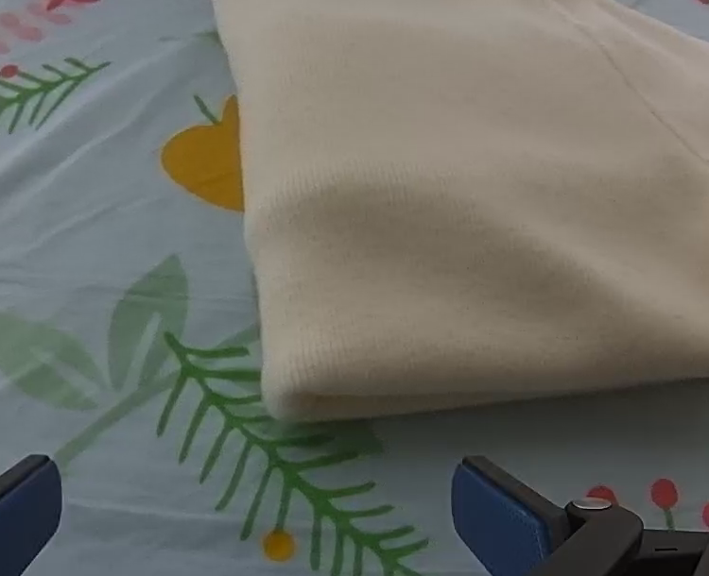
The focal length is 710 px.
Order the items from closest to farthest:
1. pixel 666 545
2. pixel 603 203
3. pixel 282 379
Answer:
pixel 666 545 → pixel 282 379 → pixel 603 203

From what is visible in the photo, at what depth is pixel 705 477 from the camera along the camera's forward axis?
0.224 metres

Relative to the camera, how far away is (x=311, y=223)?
0.706 ft

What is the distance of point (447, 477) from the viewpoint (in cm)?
21.8

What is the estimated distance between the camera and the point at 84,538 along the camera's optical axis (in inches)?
7.59

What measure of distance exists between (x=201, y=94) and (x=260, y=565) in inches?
7.83

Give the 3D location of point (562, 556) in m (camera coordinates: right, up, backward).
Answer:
(0.028, -0.034, -0.085)

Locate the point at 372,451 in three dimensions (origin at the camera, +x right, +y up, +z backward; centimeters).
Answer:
(0.6, -5.1, -22.0)

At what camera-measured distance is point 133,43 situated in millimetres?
315

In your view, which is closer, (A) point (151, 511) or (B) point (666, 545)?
(B) point (666, 545)

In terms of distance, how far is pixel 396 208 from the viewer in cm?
21.6

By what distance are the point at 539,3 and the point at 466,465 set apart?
246mm

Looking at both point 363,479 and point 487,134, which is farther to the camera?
point 487,134

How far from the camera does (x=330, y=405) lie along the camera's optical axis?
20.9 centimetres

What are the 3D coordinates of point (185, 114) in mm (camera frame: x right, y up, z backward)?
(-71, 74, -290)

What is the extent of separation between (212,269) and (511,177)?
0.359 feet

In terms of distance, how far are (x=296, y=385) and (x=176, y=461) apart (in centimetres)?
4.8

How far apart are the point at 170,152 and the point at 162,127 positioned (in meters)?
0.015

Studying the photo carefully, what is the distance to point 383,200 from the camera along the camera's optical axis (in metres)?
0.216

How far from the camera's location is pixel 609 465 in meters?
0.225

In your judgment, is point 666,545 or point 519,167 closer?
point 666,545

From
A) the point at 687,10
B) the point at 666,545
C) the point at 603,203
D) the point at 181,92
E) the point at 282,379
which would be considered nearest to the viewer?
the point at 666,545
